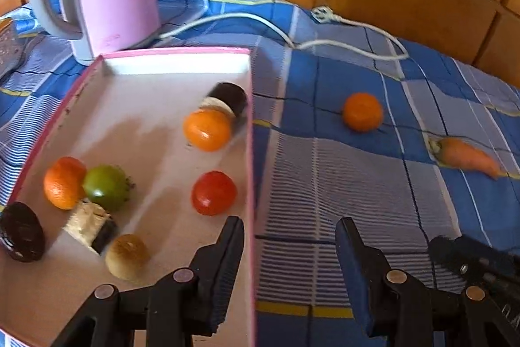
For a person standing opposite the camera and facing it, which side of the green fruit at (106, 186) is the red tomato at (213, 192) on from their point of view, left or right? Return JSON.
Answer:
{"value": "left"}
From the camera's view, a person staring at the red tomato at (213, 192) hears 'look at the green fruit at (106, 186)'. Which way do they turn, left or right? Return JSON.
Answer:
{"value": "left"}
